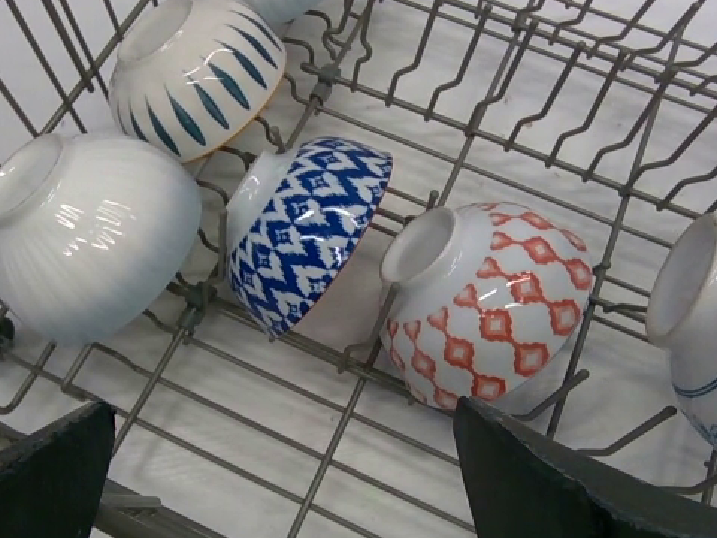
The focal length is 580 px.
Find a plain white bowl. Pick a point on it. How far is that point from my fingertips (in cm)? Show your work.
Where the fingertips would meet: pixel (285, 407), depth ≈ 14.8 cm
Plain white bowl: pixel (93, 217), depth ≈ 25.7 cm
Ahead = object depth - fingertip depth = 25.7 - 14.8 = 10.9 cm
Right of the fingertips ≈ -9.1 cm
Down from the fingertips ≈ -6.6 cm
Total distance = √(ahead² + right² + down²) = √(10.9² + (-9.1)² + (-6.6)²) = 15.7 cm
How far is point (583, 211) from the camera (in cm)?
37.2
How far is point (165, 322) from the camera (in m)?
0.344
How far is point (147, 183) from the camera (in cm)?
26.9
